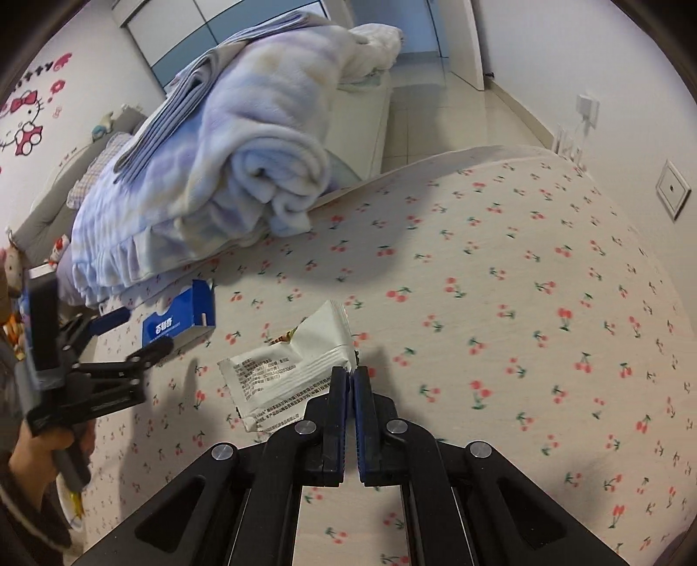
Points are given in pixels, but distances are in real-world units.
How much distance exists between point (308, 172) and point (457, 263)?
0.131 metres

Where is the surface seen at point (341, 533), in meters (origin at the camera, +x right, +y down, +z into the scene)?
(-0.006, 0.141, 0.123)

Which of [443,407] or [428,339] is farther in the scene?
[428,339]

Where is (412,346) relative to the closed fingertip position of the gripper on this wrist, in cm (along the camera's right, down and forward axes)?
(4.0, -1.0, 4.6)

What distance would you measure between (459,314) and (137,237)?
32.7 cm

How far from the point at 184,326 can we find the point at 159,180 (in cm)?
14.9

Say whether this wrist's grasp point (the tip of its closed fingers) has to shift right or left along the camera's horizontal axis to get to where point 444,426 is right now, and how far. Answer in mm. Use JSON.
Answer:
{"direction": "right", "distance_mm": 55}

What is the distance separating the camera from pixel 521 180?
22.1 cm

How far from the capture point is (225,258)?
279mm

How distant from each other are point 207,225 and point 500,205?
27.6cm

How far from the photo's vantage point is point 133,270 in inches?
9.51

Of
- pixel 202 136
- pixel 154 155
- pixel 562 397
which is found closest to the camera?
pixel 562 397

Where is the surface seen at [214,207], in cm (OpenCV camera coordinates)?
(-11.9, -8.6, 20.1)

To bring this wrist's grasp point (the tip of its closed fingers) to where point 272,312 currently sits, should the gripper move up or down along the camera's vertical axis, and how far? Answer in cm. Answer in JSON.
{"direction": "up", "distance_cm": 3.2}

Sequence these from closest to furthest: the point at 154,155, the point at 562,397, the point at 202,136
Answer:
the point at 562,397 < the point at 202,136 < the point at 154,155

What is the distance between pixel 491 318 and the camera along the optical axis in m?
0.167

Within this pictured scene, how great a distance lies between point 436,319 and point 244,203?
0.172 meters

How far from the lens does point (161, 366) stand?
236 mm

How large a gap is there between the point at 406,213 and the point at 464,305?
10.9cm

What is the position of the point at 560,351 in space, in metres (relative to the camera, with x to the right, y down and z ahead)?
(0.141, 0.030, 0.138)

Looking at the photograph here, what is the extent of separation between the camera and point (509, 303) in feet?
0.548

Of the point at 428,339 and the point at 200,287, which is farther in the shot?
the point at 200,287

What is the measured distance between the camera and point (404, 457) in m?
0.065

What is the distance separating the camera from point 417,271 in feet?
0.667

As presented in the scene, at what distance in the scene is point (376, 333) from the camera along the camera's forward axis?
0.616 ft

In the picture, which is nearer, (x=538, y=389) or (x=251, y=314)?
(x=538, y=389)

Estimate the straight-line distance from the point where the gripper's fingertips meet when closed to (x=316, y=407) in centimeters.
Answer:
4.2
